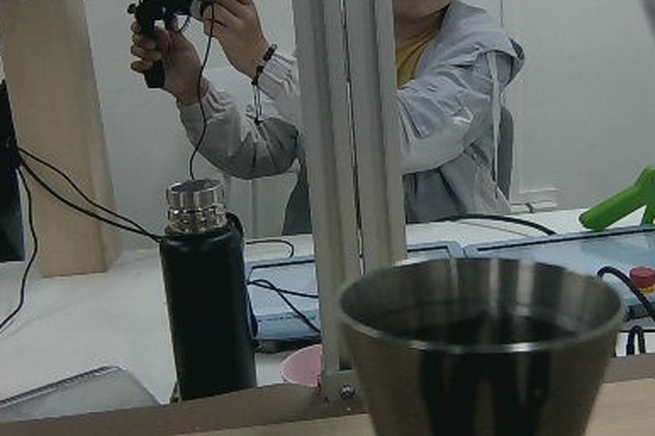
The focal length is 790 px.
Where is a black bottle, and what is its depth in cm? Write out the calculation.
Position in the image: (202, 243)
Edges: (166, 292), (245, 283)
Apparent span = √((245 - 166)² + (292 - 283)²) = 80 px
True span ≈ 6.8 cm
Distance from the camera = focal length × true span / apparent span = 790 × 6.8 / 80 = 67.2 cm
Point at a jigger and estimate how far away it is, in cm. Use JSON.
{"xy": [481, 353], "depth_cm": 13.3}
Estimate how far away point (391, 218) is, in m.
0.524
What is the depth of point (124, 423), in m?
0.545
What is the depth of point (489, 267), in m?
0.214
